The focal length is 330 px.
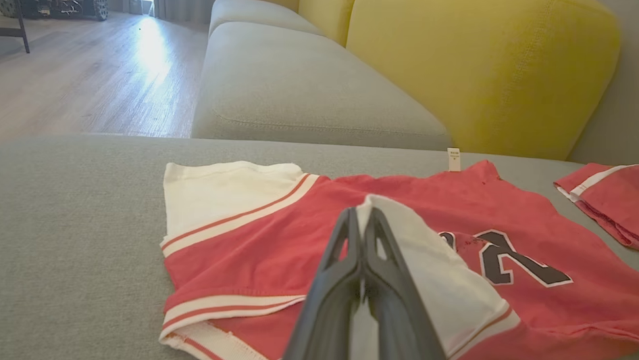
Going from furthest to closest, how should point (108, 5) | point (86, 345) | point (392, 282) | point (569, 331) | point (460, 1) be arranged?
point (108, 5), point (460, 1), point (569, 331), point (86, 345), point (392, 282)

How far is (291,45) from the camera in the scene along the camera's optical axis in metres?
1.151

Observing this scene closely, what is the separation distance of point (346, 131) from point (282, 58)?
41.2cm

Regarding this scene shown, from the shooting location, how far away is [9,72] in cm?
155.3

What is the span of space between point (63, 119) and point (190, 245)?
1.301m

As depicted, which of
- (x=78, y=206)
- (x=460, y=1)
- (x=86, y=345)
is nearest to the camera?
(x=86, y=345)

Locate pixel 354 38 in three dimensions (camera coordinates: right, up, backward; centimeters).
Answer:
(16.2, 63.7, -149.5)

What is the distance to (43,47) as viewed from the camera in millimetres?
1952

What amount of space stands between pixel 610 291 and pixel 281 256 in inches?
11.44

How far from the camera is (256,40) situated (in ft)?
3.714

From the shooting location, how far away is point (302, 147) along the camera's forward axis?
461mm

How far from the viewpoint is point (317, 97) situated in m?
0.715

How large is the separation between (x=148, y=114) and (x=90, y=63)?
729 mm

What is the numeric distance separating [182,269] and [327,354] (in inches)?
7.98

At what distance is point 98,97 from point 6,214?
1398 millimetres

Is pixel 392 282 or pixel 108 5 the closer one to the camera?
pixel 392 282

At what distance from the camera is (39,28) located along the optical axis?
2.278 m

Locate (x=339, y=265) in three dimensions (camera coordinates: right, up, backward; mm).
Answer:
(5, -21, -80)

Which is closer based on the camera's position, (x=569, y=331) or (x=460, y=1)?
(x=569, y=331)

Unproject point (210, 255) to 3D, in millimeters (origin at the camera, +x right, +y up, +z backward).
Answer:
(-78, -55, -247)

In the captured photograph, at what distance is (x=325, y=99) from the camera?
711 mm

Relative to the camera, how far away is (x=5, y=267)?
0.239 m

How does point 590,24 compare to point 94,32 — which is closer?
point 590,24
